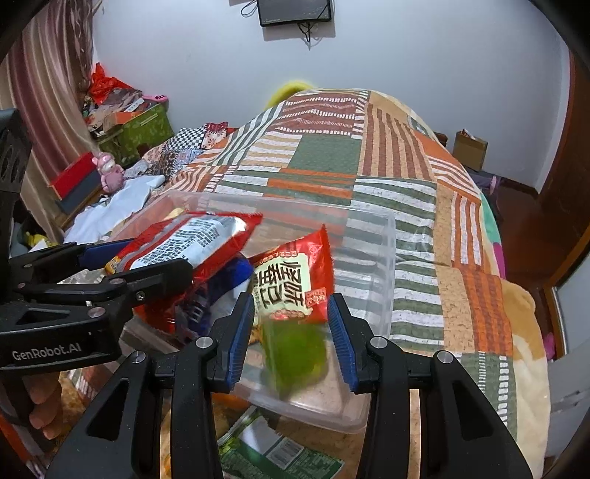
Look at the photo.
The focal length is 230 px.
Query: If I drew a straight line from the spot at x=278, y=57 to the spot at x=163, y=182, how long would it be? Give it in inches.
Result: 39.3 inches.
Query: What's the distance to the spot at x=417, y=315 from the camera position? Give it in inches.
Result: 6.6 inches.
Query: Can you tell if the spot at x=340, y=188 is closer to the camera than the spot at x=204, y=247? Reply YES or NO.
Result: NO.
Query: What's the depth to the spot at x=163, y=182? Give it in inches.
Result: 32.3 inches.
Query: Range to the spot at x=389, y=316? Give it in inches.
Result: 4.2 inches.
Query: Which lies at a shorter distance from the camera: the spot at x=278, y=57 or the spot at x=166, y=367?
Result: The spot at x=166, y=367.
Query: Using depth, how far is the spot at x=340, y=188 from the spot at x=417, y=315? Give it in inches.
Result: 7.6 inches.
